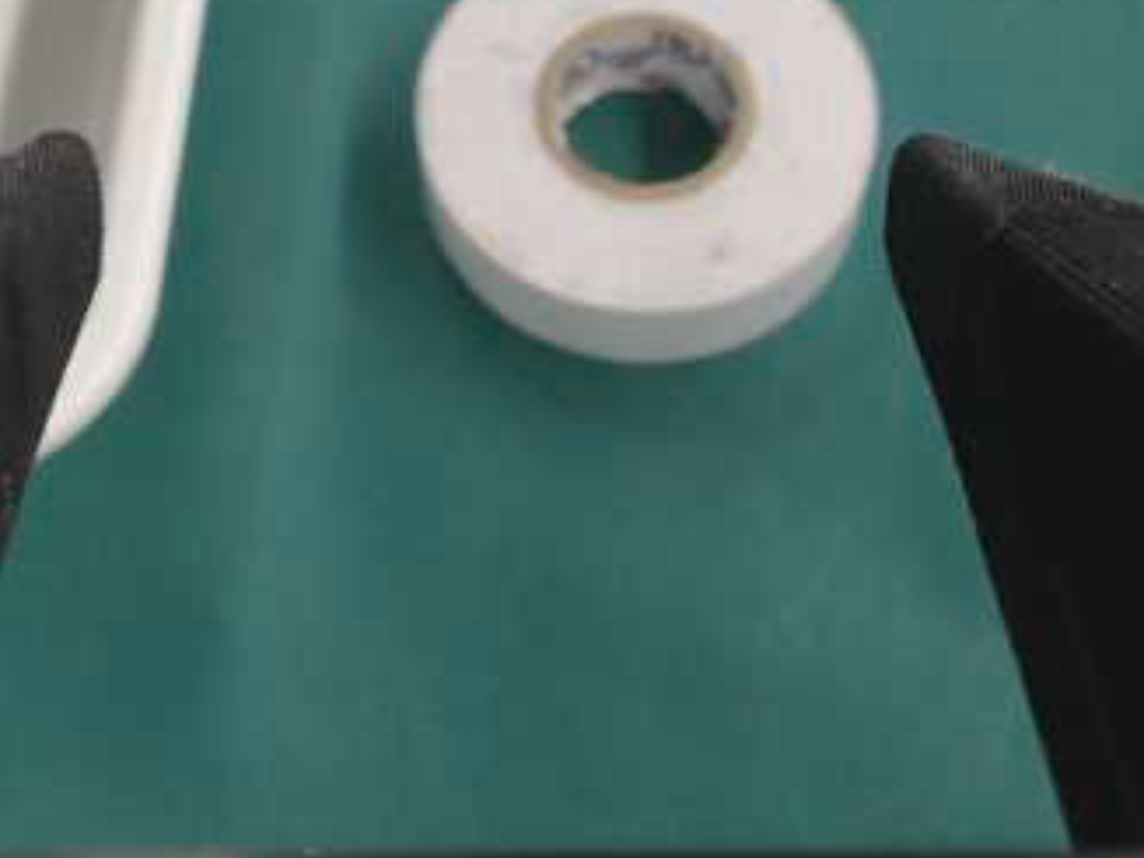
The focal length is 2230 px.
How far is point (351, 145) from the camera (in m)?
0.39
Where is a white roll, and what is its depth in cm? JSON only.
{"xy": [620, 271], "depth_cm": 35.5}
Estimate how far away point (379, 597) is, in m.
0.35
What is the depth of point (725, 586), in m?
0.35
